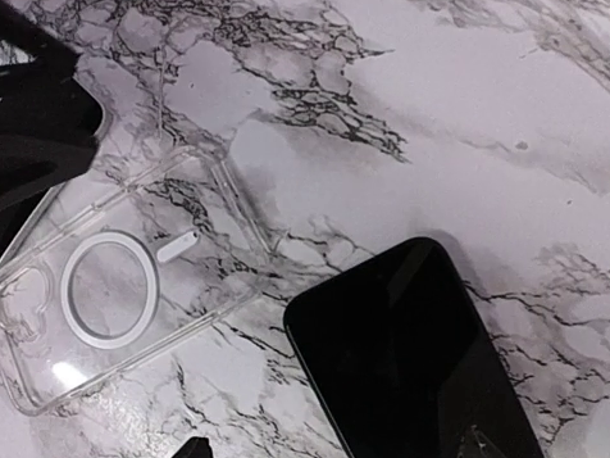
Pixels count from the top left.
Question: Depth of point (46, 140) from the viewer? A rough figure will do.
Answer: 12 centimetres

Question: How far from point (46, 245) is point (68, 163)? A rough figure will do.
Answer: 9 centimetres

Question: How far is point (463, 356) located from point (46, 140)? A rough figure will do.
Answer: 17 centimetres

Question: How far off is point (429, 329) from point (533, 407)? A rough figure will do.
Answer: 6 centimetres

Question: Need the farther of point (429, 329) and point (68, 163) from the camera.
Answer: point (429, 329)

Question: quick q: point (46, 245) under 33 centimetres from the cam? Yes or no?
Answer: yes

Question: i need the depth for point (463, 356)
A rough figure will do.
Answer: 16 centimetres

